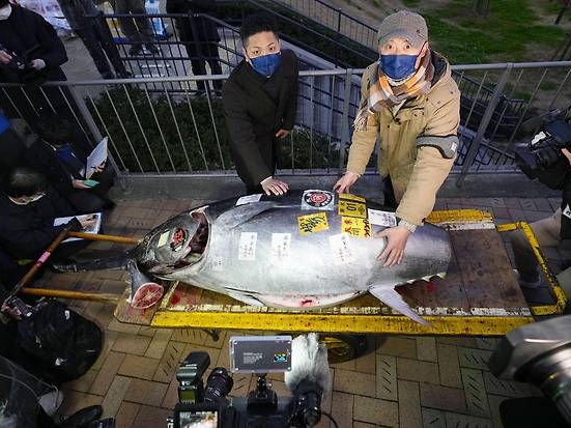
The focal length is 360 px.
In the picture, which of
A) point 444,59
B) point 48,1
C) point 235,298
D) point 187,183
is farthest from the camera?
point 48,1

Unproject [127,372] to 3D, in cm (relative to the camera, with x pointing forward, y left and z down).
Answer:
(298, 127, 128)

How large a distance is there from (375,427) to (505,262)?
151cm

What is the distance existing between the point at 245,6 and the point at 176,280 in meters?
8.82

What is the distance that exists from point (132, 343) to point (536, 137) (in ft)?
11.3

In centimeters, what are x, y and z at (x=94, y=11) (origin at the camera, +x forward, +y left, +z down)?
(614, 315, -335)

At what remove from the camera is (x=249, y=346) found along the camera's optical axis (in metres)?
1.41

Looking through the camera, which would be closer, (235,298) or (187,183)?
(235,298)

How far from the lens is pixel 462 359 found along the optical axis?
285cm

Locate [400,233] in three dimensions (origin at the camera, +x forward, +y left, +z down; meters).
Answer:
(2.23, -0.72, 0.12)

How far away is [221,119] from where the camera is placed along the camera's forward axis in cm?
580

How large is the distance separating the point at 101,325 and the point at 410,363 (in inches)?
106

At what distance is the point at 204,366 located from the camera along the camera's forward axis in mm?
1584

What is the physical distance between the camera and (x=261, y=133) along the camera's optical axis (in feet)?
10.7

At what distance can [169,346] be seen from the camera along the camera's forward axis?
3115mm

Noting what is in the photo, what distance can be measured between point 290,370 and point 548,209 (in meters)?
3.89

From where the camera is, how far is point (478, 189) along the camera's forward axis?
4227 mm

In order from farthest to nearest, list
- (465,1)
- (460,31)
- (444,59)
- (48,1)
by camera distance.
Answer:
(465,1)
(460,31)
(48,1)
(444,59)

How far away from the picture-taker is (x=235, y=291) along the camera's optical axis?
2.51m

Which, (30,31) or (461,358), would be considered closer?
(461,358)

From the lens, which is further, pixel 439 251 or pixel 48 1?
pixel 48 1

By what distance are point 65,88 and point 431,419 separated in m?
5.01

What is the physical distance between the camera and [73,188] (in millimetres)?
3949
